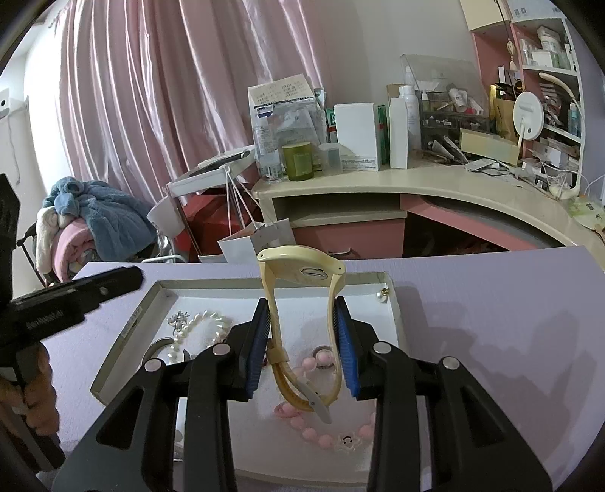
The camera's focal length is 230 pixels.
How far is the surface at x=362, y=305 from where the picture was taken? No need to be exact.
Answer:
Close to 9 in.
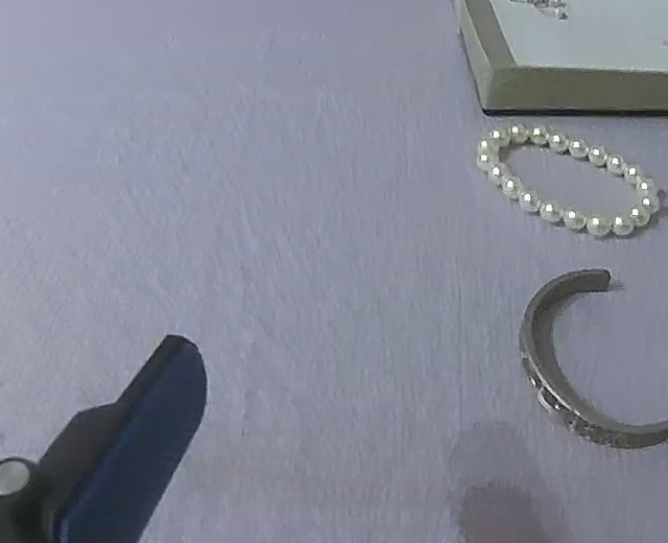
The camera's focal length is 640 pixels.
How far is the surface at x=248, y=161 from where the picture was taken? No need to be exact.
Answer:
Close to 11 in.
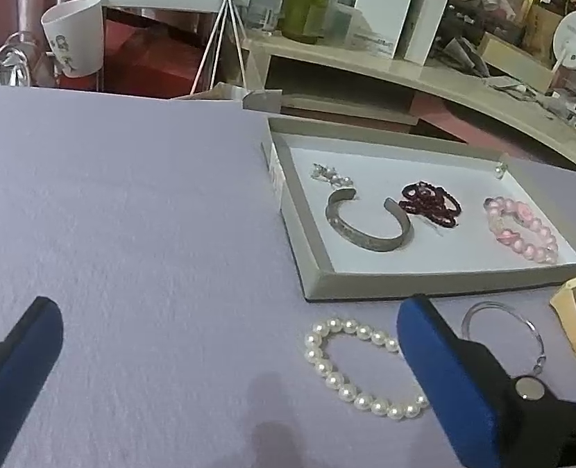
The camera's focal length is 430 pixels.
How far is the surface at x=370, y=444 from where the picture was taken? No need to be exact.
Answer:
Close to 8 in.
